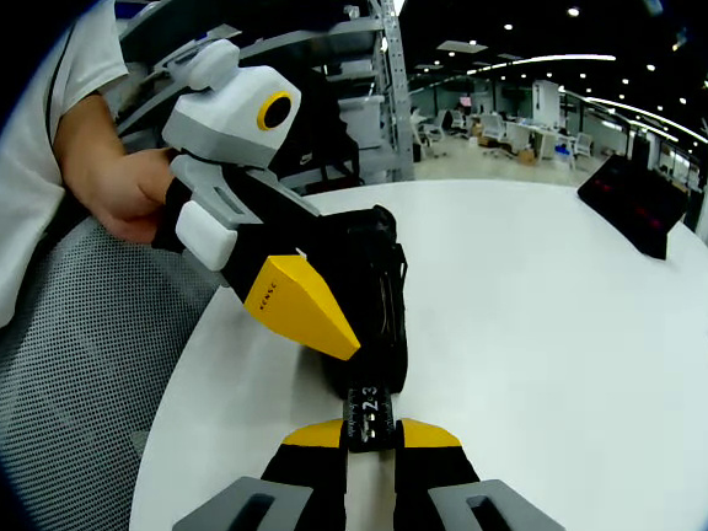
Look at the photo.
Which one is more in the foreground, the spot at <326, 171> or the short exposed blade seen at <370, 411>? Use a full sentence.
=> The closer one is the short exposed blade seen at <370, 411>.
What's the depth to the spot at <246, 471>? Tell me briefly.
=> The spot at <246, 471> sits about 10.6 centimeters away.
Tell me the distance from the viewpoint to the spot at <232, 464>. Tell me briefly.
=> 11.0 centimeters or so.
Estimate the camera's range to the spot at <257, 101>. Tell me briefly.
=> 11.1 centimeters.
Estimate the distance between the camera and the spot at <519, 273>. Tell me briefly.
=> About 21.5 centimeters.
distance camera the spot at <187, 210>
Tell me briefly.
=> It's roughly 9.4 centimeters from the lens.
